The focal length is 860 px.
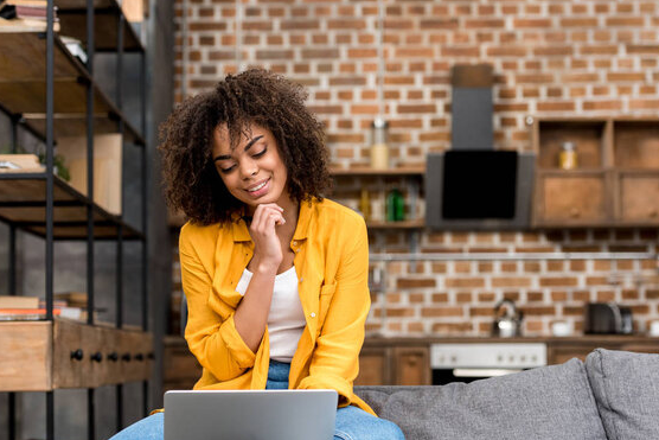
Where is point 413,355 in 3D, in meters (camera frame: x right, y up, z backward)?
(0.46, -0.74, -4.69)

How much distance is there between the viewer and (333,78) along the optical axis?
5394 millimetres

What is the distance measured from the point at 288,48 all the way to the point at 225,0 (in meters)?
0.51

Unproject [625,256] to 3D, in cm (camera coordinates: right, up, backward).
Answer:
(181, -22, -523)

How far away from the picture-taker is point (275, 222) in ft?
6.39

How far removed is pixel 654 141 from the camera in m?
5.22

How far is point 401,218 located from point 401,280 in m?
0.40

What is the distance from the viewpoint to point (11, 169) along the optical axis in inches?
109

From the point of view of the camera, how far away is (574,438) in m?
1.97

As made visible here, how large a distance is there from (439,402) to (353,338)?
31 centimetres

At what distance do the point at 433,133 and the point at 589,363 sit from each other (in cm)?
335

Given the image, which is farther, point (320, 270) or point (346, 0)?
point (346, 0)

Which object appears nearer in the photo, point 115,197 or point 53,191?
point 53,191

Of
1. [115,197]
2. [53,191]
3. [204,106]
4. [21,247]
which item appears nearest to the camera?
[204,106]

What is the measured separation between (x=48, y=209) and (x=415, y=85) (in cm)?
311

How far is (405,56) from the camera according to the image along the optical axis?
5388 millimetres

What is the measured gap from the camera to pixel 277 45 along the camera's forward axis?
5.42m

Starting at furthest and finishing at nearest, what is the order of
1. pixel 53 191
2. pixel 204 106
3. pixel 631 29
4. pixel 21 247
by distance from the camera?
pixel 631 29, pixel 21 247, pixel 53 191, pixel 204 106

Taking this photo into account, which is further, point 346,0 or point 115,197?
point 346,0

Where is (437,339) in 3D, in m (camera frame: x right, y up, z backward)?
(0.59, -0.65, -4.68)

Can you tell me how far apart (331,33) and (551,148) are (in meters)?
1.55

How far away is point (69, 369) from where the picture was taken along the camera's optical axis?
291cm

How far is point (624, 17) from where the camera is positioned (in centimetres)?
537
